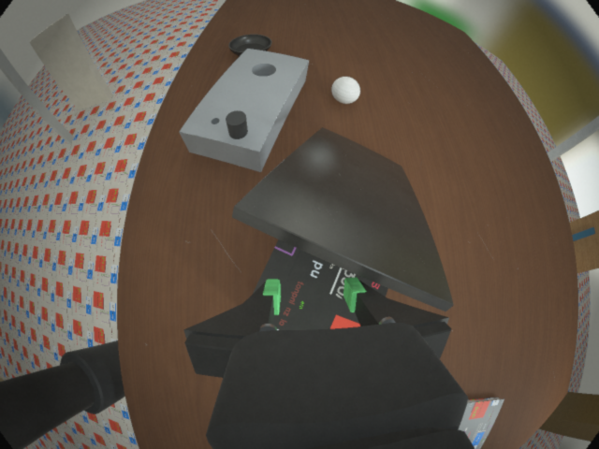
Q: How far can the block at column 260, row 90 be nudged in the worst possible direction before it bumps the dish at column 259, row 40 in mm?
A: 22 mm
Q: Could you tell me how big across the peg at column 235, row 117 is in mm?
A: 21 mm
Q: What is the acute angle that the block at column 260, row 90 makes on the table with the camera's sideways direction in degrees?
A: 73°
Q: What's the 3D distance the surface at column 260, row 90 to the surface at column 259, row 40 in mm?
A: 210 mm
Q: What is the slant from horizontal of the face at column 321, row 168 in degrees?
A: 36°
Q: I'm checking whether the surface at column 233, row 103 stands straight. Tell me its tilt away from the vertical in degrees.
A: 90°
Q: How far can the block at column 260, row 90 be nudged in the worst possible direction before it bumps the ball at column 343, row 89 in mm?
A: 45 mm
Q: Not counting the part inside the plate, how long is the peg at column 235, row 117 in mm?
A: 23 mm
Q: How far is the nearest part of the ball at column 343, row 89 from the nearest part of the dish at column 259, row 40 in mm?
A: 145 mm
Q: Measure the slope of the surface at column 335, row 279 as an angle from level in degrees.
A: 0°
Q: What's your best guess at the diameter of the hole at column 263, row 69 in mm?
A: 34 mm
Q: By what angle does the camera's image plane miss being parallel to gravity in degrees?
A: 72°
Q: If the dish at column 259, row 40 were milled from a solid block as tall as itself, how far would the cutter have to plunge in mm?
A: 17 mm
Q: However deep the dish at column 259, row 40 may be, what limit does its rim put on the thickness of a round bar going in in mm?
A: 76 mm
